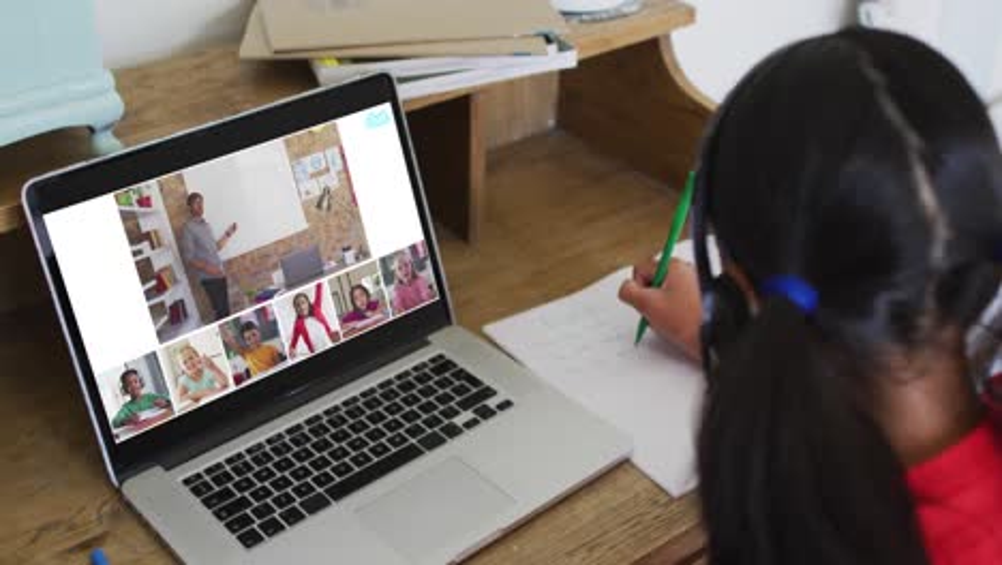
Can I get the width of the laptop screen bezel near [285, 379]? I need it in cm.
39 cm
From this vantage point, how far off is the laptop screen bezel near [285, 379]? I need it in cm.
147 cm
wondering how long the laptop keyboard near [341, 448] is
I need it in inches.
9 in
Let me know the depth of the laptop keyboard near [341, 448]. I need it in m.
1.42 m
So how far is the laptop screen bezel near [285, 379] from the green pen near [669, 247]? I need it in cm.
36 cm
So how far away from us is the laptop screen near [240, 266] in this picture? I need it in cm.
146 cm
